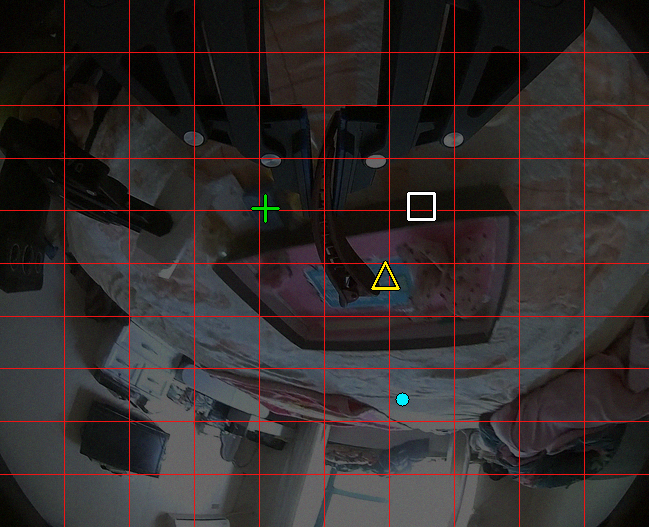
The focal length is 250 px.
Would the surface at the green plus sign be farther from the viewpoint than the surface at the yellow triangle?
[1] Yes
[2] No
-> [2] No
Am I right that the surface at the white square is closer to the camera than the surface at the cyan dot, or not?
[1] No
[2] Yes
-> [2] Yes
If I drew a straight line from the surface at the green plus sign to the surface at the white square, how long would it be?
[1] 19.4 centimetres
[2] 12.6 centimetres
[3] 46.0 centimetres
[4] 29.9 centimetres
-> [2] 12.6 centimetres
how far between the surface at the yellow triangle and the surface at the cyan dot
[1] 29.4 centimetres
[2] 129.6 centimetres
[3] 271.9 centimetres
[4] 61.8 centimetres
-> [4] 61.8 centimetres
